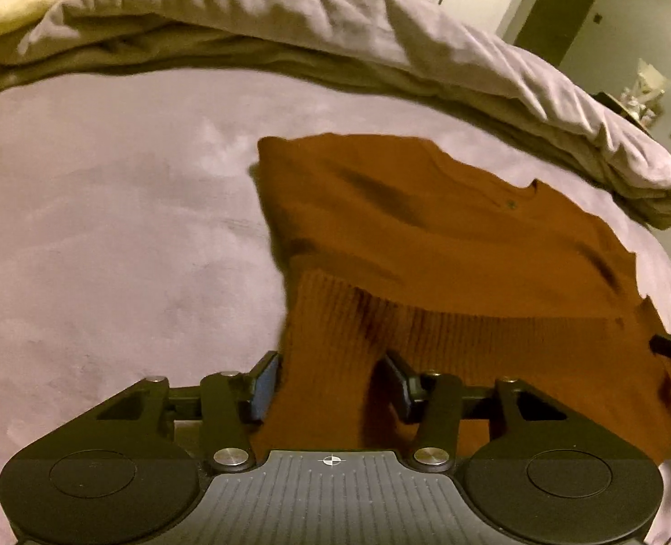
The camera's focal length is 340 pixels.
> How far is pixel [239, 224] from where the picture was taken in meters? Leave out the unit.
0.204
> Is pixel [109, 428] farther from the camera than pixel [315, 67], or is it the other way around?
pixel [315, 67]
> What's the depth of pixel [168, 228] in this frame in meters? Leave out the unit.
0.185
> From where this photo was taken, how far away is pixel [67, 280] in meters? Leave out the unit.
0.140
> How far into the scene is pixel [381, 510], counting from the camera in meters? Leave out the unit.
0.047
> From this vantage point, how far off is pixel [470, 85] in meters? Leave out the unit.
0.417
